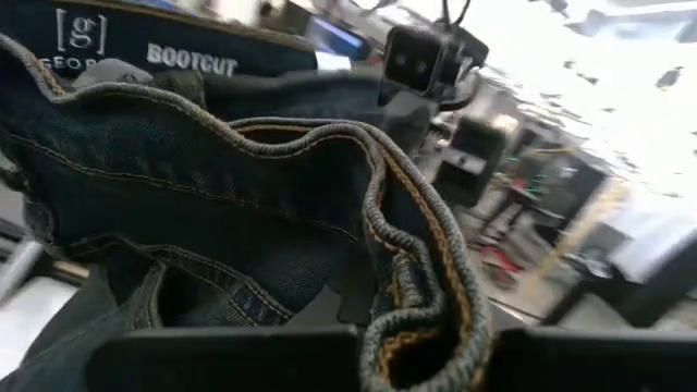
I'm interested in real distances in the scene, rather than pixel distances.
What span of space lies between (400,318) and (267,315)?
0.313ft

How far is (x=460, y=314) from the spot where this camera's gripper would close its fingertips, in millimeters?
46

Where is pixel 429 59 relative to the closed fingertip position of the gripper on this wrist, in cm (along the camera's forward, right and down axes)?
(17.9, 5.4, -13.2)

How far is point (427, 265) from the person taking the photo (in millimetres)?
83

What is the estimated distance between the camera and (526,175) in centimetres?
393.9

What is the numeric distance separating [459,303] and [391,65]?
268 millimetres

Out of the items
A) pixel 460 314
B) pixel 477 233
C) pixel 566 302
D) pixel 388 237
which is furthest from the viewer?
pixel 477 233

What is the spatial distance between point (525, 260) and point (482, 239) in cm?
50.4

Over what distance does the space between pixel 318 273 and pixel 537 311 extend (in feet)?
11.588

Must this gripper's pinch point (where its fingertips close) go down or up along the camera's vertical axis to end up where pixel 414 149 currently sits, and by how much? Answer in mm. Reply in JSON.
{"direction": "up", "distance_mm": 57}

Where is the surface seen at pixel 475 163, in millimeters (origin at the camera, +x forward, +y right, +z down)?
(274, 97, -26)

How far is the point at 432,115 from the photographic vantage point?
0.286 metres

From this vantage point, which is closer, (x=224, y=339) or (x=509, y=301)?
(x=224, y=339)

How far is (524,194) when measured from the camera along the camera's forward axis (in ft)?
12.911

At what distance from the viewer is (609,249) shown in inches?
141.56

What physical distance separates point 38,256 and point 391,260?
83.8 cm

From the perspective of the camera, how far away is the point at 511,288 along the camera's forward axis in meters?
3.301

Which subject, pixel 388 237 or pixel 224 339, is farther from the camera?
pixel 388 237

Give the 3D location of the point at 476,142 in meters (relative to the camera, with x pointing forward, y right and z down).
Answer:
(0.274, 0.098, -0.043)

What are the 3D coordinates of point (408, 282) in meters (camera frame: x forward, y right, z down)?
(0.081, 0.013, 0.020)

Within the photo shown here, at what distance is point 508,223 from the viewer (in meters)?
4.107

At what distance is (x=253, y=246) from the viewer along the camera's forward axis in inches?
6.41

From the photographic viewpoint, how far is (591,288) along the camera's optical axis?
2.346m

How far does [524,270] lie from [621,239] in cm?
99.0

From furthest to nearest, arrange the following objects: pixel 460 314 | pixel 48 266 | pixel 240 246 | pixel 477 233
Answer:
pixel 477 233 > pixel 48 266 > pixel 240 246 > pixel 460 314

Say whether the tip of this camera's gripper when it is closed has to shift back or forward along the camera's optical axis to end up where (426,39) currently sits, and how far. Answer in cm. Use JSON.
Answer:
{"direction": "forward", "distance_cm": 17.6}

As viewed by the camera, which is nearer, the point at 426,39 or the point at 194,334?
the point at 194,334
